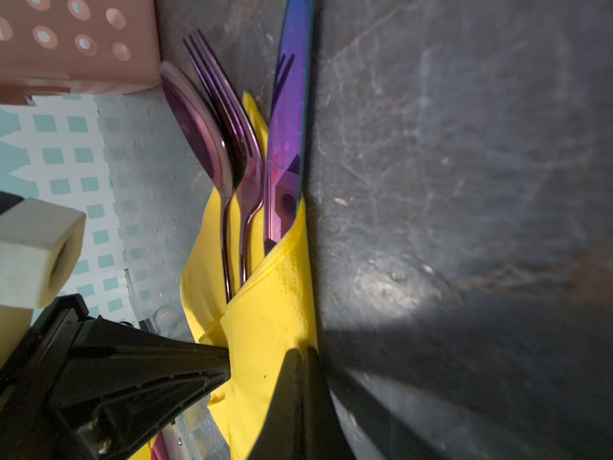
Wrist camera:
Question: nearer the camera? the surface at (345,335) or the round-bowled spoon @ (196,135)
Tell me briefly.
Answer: It looks like the surface at (345,335) is nearer.

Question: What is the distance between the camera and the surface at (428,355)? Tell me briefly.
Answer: Around 6.3 cm.

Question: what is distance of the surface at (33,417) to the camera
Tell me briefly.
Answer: The depth is 10.8 cm.

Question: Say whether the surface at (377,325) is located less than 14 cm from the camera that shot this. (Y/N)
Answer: Y

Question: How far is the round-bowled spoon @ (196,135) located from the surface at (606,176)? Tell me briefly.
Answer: It's about 11.5 cm.

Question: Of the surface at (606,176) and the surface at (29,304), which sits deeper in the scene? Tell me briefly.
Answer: The surface at (29,304) lies farther out.

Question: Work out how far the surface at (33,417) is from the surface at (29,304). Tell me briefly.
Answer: About 5.0 cm apart.

